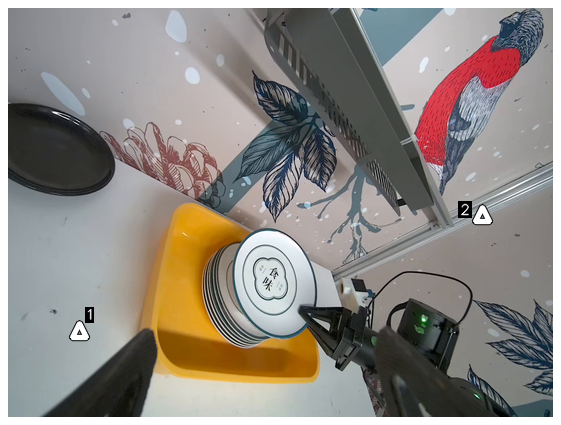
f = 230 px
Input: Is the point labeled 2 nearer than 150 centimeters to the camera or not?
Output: yes
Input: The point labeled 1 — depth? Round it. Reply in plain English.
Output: The point labeled 1 appears at a camera distance of 26 centimeters.
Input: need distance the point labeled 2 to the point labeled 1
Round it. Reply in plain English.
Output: The vector from the point labeled 2 to the point labeled 1 has a length of 98 centimeters.
